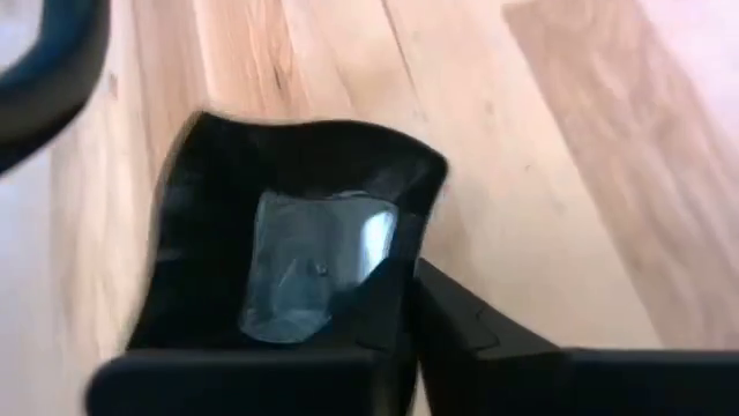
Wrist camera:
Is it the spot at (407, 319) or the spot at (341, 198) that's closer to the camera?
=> The spot at (407, 319).
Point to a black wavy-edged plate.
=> (289, 242)
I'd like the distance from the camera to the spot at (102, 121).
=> 18.1 cm.
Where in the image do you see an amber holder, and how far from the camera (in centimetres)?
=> Not in this picture.
